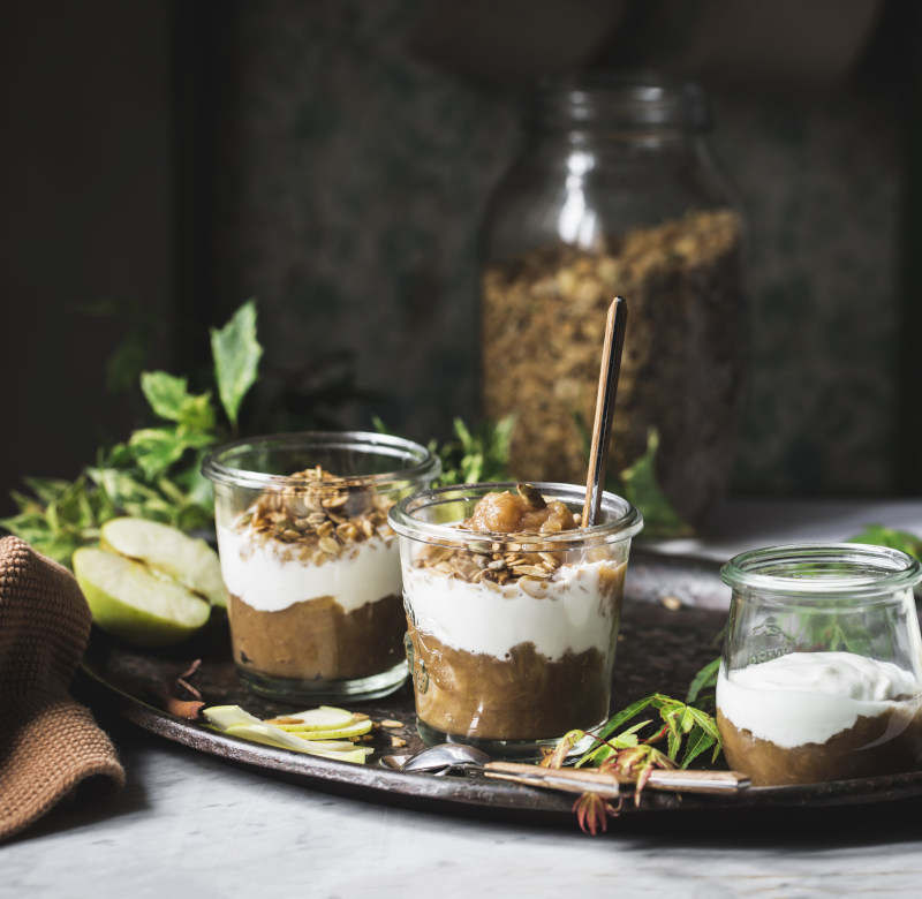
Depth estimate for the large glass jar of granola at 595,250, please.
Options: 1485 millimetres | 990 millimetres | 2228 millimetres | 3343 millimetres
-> 990 millimetres
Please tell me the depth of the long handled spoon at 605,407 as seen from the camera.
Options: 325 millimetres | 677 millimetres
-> 677 millimetres
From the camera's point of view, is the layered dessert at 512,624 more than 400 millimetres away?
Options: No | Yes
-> Yes
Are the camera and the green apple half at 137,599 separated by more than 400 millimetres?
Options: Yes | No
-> Yes
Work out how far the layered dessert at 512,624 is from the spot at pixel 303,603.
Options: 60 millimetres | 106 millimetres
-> 106 millimetres
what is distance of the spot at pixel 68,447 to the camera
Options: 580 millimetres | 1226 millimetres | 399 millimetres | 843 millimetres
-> 1226 millimetres
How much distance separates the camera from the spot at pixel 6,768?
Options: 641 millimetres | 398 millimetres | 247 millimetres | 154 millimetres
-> 641 millimetres
